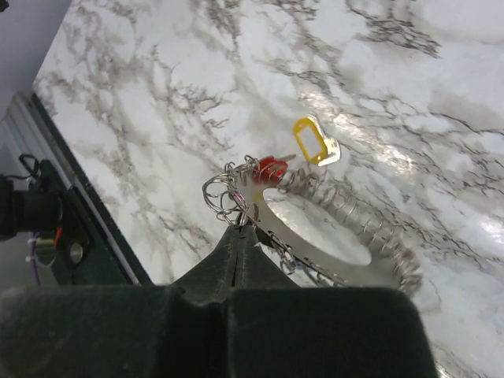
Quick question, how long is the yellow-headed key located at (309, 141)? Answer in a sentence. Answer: The estimate for the length of the yellow-headed key located at (309, 141) is 2.1 inches.
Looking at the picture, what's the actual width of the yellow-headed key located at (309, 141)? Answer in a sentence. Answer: The width of the yellow-headed key located at (309, 141) is 1.1 inches.
